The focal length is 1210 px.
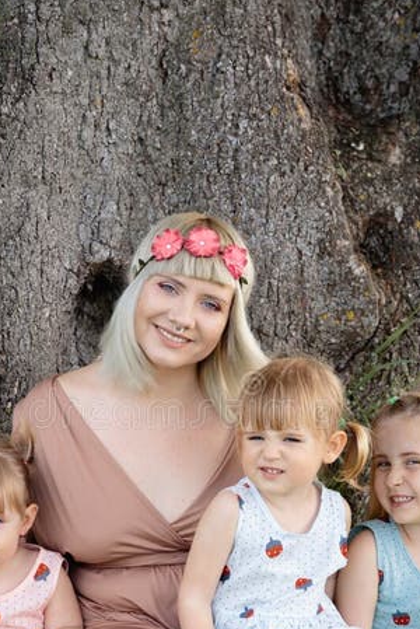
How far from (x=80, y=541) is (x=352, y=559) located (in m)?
0.71

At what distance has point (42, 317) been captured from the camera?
346cm

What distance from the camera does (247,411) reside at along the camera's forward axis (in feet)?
9.76

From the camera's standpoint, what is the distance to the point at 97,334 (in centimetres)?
364

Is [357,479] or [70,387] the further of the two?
[357,479]

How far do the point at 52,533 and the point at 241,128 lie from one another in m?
1.30

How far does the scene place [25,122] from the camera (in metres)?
3.39

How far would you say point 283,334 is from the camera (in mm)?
3729

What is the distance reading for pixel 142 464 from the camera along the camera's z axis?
3188 mm

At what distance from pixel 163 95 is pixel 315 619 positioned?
1.56 metres

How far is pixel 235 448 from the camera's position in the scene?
3242mm

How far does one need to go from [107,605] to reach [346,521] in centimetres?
67

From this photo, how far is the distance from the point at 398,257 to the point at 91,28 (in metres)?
1.21

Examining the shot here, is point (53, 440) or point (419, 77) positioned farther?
point (419, 77)

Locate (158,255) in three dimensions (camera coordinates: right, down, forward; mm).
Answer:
(-132, -151, 3134)

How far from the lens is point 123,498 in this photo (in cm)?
311

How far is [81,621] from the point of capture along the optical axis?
10.2ft

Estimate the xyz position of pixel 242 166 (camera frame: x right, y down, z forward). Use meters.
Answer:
(0.10, -0.44, 3.60)

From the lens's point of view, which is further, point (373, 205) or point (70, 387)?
point (373, 205)

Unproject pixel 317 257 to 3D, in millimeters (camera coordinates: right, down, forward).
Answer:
(326, -173, 3696)

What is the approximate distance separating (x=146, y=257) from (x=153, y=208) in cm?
39
